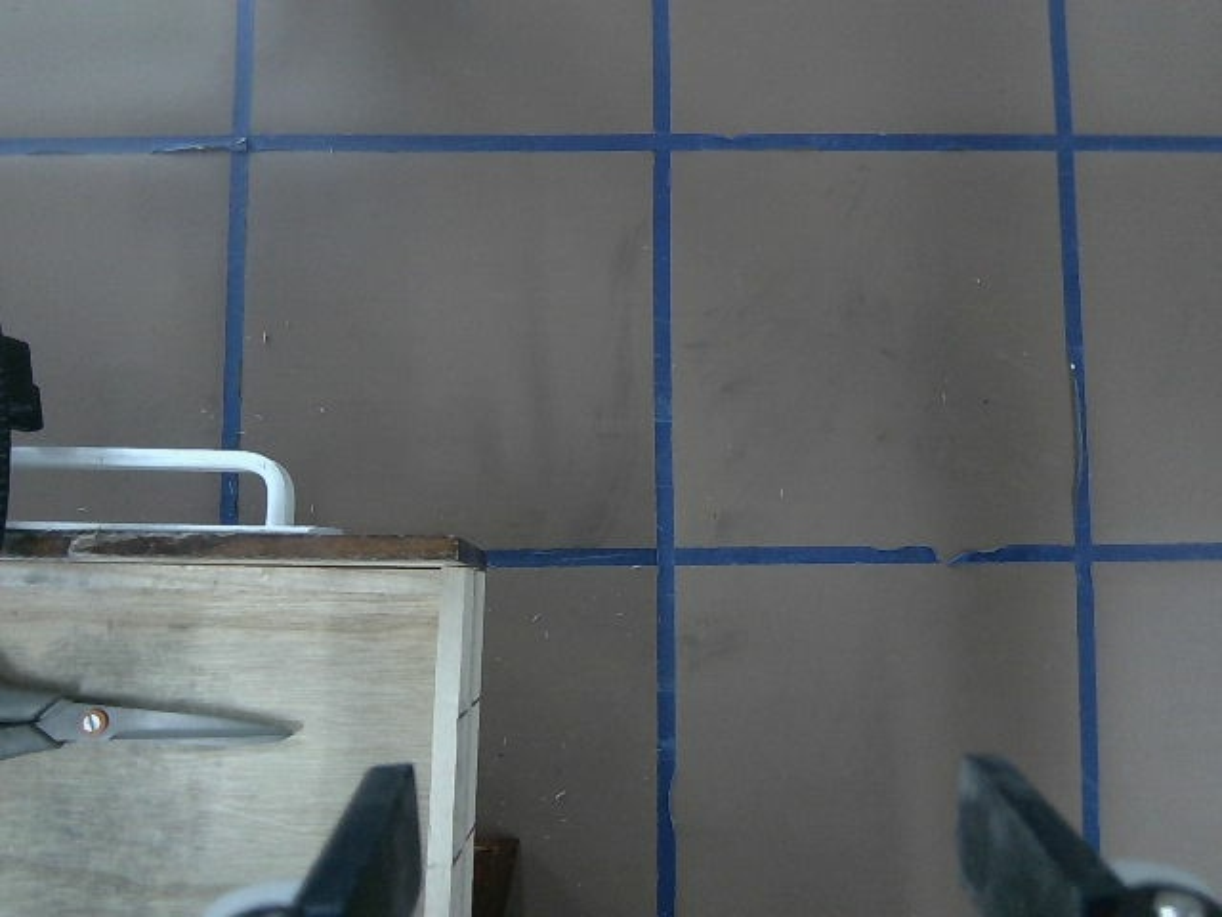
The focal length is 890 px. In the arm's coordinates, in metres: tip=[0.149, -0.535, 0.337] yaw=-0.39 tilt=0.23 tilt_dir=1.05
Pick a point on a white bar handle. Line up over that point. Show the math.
White bar handle: at (90, 457)
Going straight down, the gripper lands at: (626, 640)
Offset right in the picture ≈ -0.214 m
Offset up in the picture ≈ 0.087 m
Picture right, in the arm's axes = (cos(yaw), sin(yaw)) = (cos(-0.39), sin(-0.39)) = (0.925, -0.380)
Picture up, in the arm's axes = (-sin(yaw), cos(yaw)) = (0.380, 0.925)
Move = offset right × picture right + offset up × picture up = -0.214 × (0.925, -0.380) + 0.087 × (0.380, 0.925) = (-0.165, 0.162) m
New position = tip + move = (0.149, -0.535) + (-0.165, 0.162) = (-0.016, -0.373) m
Distance to move = √((-0.165)² + 0.162²) = 0.231 m
Lined up to begin with (within 0.02 m)? 0.231 ≥ 0.02, so no
